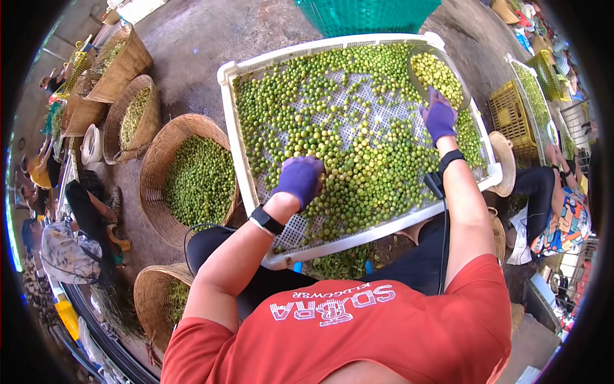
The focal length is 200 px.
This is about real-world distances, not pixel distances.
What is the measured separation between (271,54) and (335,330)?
0.647 metres

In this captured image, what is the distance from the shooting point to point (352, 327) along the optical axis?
18.4cm

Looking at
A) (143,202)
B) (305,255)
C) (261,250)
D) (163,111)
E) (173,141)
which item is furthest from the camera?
(163,111)

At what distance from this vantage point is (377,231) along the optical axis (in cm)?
44.4

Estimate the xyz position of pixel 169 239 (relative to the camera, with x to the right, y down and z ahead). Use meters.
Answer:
(-0.578, 0.221, 0.668)

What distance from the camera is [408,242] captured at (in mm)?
777

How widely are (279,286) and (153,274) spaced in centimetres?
50.9

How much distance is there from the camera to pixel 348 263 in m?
0.760

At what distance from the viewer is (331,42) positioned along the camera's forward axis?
48.8 centimetres

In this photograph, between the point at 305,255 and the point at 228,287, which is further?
the point at 305,255

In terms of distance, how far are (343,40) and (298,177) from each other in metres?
0.484

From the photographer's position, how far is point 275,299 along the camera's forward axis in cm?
25.3

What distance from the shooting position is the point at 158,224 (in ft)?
2.263

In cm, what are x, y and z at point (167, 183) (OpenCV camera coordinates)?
(-68.0, -2.2, 79.3)

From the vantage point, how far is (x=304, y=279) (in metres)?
0.618

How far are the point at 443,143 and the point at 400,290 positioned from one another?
1.048 feet

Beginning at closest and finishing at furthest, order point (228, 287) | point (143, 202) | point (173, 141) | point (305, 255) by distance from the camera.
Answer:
point (228, 287), point (305, 255), point (143, 202), point (173, 141)

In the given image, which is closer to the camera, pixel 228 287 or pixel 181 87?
pixel 228 287

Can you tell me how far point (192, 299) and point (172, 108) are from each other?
1.100m

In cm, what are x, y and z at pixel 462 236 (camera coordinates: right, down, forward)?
(27.1, 8.4, 24.9)

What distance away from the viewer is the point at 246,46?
0.868 m

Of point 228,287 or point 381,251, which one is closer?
point 228,287

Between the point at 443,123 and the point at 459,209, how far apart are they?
0.682ft
